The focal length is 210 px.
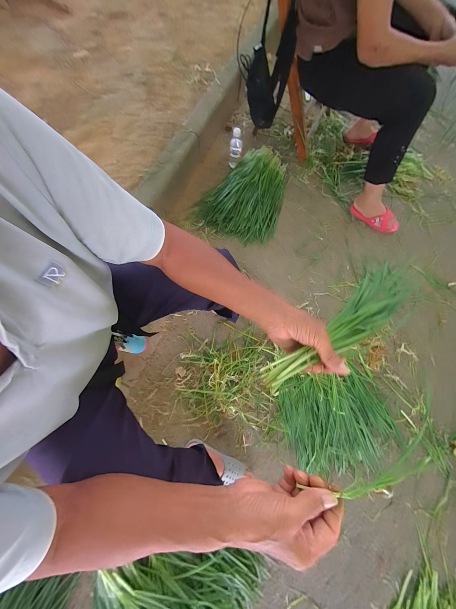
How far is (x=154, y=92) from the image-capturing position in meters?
1.036

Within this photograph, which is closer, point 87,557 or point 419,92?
point 87,557

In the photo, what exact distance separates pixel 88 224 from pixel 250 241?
80.5 cm

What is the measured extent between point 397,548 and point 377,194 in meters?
1.307

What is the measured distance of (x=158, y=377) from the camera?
805 millimetres

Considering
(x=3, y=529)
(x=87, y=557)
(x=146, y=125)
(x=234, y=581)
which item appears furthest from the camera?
(x=146, y=125)

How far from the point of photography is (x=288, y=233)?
3.306 ft

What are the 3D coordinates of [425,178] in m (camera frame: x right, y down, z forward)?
(1.047, -0.667, 1.113)

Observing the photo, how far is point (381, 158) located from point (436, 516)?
1.368 m

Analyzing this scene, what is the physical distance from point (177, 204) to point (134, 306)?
2.493 ft

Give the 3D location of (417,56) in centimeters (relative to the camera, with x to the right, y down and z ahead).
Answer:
(58.6, -76.7, 65.0)

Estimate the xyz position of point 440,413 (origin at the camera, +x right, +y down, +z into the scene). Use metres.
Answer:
(0.817, 0.419, 0.808)

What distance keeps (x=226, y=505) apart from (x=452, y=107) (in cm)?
172.7

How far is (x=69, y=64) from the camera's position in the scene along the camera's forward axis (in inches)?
40.94

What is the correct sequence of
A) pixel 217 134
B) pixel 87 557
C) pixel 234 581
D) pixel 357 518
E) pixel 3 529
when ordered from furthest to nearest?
1. pixel 217 134
2. pixel 357 518
3. pixel 234 581
4. pixel 87 557
5. pixel 3 529

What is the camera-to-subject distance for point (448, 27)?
682 mm

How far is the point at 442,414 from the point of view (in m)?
0.807

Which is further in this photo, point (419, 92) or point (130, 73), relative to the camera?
point (130, 73)

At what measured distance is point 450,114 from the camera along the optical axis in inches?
40.51

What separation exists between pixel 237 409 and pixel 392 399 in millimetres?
606

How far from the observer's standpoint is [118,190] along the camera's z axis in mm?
264

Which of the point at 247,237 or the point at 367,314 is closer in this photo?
the point at 367,314

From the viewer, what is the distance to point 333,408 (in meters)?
0.758
